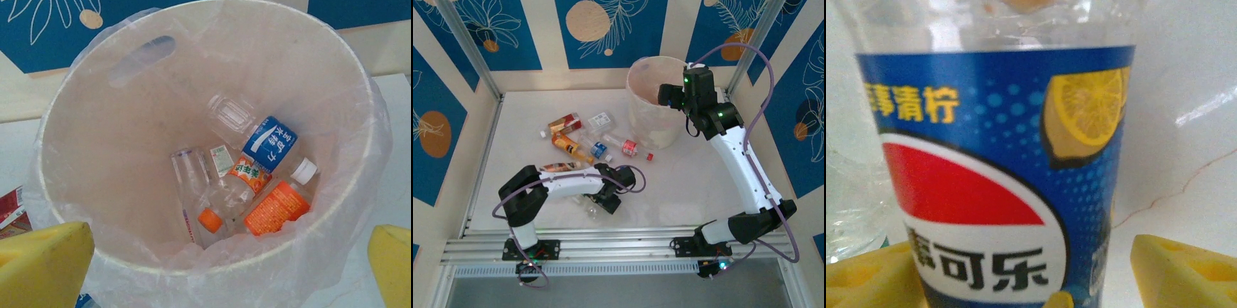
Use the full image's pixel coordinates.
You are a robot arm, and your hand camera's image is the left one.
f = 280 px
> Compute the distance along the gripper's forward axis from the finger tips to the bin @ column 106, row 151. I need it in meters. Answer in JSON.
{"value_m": 0.190}
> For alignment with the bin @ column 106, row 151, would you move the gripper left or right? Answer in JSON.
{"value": "left"}
